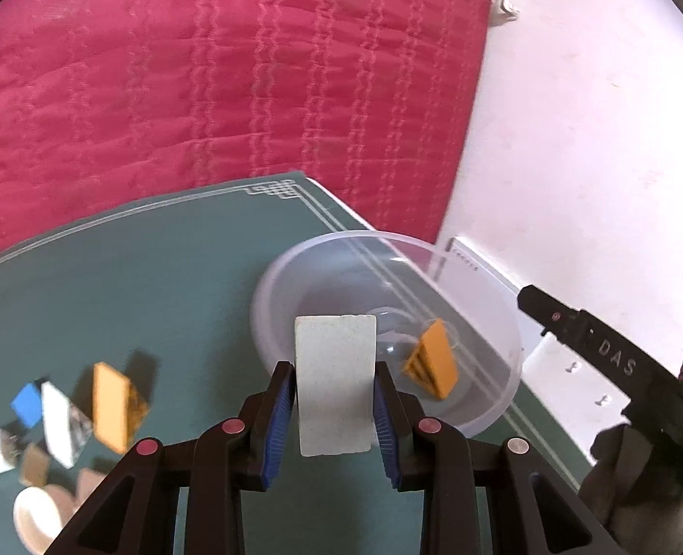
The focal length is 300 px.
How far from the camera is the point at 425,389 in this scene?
21.4cm

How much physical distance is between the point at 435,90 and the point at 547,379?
0.829 metres

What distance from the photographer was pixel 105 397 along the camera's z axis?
13.5cm

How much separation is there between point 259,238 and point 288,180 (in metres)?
0.187

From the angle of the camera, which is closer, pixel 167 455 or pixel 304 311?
pixel 167 455

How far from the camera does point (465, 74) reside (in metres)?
0.578

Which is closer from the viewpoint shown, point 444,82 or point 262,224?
point 262,224

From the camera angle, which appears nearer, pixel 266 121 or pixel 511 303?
pixel 266 121

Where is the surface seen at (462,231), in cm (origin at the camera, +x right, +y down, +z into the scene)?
(38.1, -14.6, 87.3)

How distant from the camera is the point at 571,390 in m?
0.606

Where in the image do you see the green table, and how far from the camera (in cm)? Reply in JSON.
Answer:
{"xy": [139, 290], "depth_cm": 24.9}

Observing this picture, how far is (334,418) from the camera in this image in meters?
0.105

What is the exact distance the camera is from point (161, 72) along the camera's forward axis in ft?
0.979

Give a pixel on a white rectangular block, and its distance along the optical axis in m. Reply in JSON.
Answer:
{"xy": [335, 381], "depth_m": 0.103}

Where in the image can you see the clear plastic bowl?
[284,271]

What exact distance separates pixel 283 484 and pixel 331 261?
209 mm

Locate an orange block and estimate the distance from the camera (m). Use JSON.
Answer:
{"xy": [431, 363], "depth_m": 0.201}

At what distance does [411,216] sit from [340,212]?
0.426 meters

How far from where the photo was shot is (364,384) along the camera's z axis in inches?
4.14

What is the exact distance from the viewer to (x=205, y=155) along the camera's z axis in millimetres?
424

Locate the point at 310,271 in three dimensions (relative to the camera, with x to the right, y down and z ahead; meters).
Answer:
(-0.029, -0.006, 0.279)
